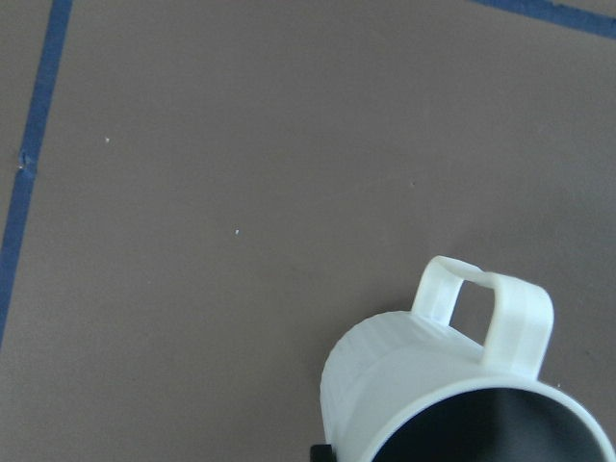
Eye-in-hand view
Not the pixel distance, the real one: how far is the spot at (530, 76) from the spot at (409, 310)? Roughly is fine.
13 cm

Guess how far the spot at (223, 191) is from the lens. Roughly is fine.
22 cm

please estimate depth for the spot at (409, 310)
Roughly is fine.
23 cm

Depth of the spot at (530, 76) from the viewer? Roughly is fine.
22 cm

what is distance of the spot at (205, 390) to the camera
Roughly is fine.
23 cm

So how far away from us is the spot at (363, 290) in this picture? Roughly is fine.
23 cm

